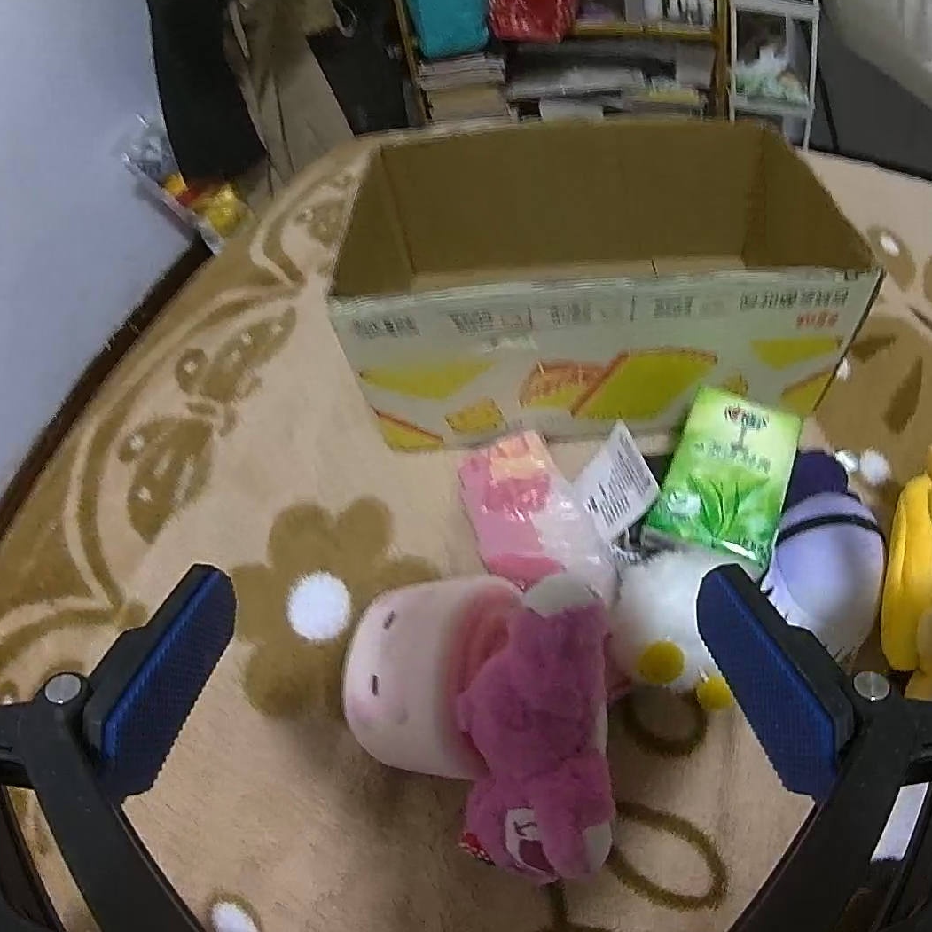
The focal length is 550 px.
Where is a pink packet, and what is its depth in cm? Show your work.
Pixel: (520, 516)
Edges: (482, 561), (580, 504)
Size in pixels = sqrt((580 - 482)^2 + (561 - 504)^2) = 113 px
Actual size ≈ 5.1 cm
Depth = focal length * actual size / size in pixels = 550 * 5.1 / 113 = 24.8 cm
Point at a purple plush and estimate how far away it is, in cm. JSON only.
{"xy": [830, 543], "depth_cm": 18.3}
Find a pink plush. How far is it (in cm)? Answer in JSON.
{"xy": [404, 667], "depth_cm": 17.3}
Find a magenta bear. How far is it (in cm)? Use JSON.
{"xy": [537, 738], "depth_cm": 13.5}
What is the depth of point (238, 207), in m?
1.105
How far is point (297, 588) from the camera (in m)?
0.253
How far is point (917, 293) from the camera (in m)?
0.314
